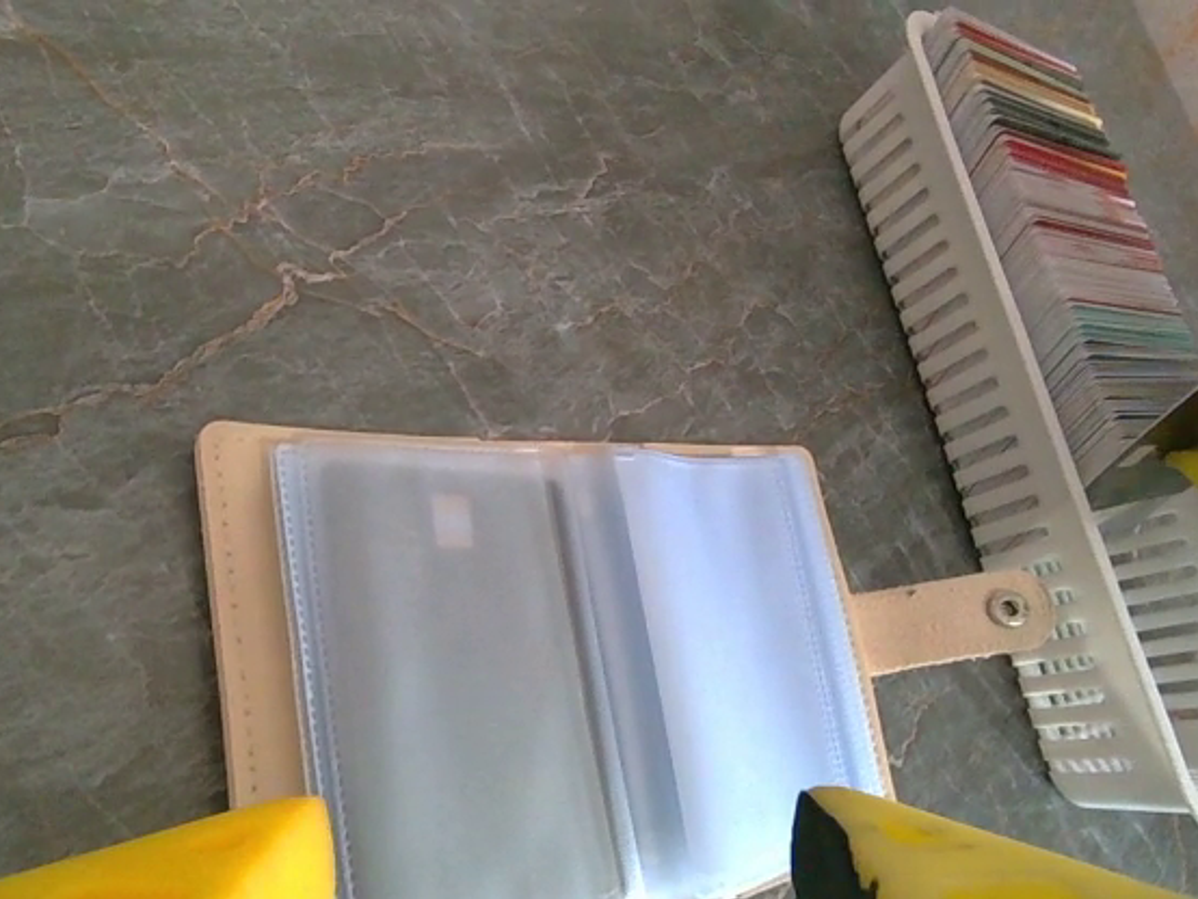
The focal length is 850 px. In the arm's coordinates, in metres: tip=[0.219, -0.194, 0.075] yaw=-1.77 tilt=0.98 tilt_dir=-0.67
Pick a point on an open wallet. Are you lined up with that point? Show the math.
Open wallet: at (515, 692)
Going straight down, the gripper lands at: (370, 846)
Offset right in the image ~ 0.026 m
Offset up in the image ~ 0.027 m
Image right, in the arm's axes = (cos(yaw), sin(yaw)) = (cos(-1.77), sin(-1.77)) = (-0.198, -0.980)
Image up, in the arm's axes = (-sin(yaw), cos(yaw)) = (0.980, -0.198)
Move = offset right * image right + offset up * image up = 0.026 * (-0.198, -0.980) + 0.027 * (0.980, -0.198) = (0.021, -0.031) m
Goal = tip + move = (0.219, -0.194) + (0.021, -0.031) = (0.240, -0.225) m
Length of the move = sqrt(0.021**2 + (-0.031)**2) = 0.037 m
Lined up (within 0.02 m)? 0.037 >= 0.02, so no
